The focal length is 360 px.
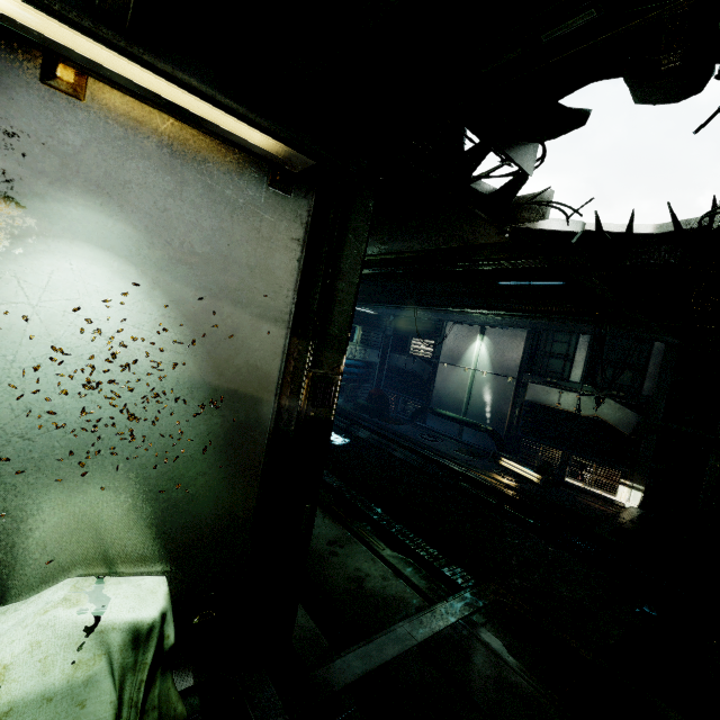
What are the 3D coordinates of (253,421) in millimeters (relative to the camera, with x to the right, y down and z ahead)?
(-671, 387, 2273)

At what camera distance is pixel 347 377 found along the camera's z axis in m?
16.5

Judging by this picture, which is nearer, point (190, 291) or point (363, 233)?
point (190, 291)

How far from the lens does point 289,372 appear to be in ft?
7.80

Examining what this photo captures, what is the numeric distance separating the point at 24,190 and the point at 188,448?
1.39 m

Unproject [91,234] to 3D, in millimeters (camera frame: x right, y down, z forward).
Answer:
(-1220, -570, 1637)

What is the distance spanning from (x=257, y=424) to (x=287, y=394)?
27 centimetres

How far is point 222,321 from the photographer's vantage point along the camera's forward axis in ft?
6.74

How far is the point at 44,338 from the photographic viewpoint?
159 cm

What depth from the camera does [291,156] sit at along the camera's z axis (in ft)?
6.54

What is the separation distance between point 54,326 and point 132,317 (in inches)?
11.8

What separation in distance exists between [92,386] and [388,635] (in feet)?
11.9

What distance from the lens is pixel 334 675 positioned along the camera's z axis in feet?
10.1

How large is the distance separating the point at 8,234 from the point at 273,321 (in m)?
1.22

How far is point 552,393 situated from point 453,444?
11.8ft

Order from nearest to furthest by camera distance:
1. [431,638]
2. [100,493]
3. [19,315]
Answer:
[19,315], [100,493], [431,638]

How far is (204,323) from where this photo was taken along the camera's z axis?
2.00 meters

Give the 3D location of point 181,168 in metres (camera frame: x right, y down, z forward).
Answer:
(-0.90, -0.97, 1.81)

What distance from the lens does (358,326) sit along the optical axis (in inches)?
642

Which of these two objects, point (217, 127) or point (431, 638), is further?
point (431, 638)

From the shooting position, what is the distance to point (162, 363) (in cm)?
190

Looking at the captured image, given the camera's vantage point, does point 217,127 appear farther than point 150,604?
Yes

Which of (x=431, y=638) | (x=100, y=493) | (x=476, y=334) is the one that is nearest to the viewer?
(x=100, y=493)
